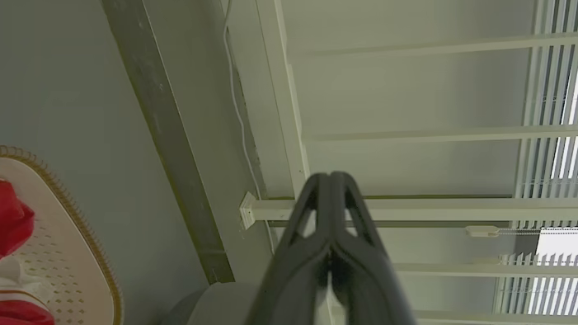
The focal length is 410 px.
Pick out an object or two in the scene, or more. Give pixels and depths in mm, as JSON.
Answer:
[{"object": "basket", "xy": [96, 276], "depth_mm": 484}]

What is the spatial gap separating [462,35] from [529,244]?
0.575 m

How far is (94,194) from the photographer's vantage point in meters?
0.648

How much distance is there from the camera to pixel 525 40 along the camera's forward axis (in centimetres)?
68.3

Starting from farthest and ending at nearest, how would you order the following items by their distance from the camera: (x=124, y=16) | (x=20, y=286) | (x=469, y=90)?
(x=469, y=90) → (x=124, y=16) → (x=20, y=286)

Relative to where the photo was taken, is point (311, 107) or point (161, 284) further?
point (311, 107)

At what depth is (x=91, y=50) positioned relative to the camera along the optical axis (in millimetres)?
654

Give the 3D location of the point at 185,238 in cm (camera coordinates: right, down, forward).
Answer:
(-22.7, 16.8, 90.1)

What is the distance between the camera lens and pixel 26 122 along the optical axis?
535 millimetres

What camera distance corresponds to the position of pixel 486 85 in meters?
0.956

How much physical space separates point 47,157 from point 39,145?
1.9 centimetres

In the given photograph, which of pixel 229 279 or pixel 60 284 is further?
pixel 229 279

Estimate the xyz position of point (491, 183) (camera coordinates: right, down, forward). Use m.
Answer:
(0.565, 0.058, 1.088)

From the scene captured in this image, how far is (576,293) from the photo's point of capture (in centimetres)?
103.1

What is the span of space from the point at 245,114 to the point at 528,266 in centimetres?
86.2

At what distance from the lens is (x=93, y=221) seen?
2.108 ft

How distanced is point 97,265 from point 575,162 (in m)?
0.969

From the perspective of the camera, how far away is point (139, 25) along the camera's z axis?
2.249 ft
